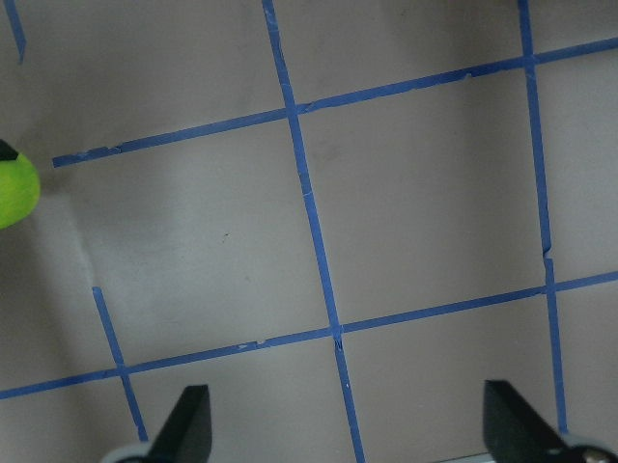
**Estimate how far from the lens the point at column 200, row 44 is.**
About 43.1 cm

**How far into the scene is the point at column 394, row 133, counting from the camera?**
About 45.0 cm

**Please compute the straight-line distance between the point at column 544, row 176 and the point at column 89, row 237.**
About 47.9 cm

